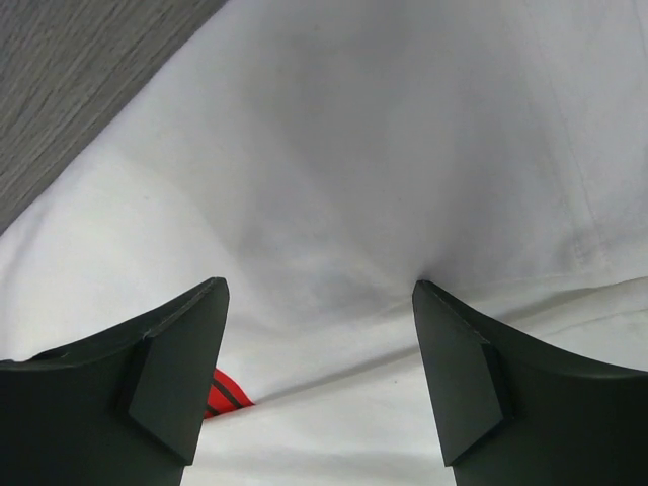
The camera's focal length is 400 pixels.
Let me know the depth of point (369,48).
11.3 cm
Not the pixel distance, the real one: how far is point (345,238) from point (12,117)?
15.3 cm
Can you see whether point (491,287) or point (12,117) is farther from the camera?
point (12,117)
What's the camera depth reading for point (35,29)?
14.3 cm
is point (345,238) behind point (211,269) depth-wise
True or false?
false
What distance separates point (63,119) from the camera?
16.2 cm
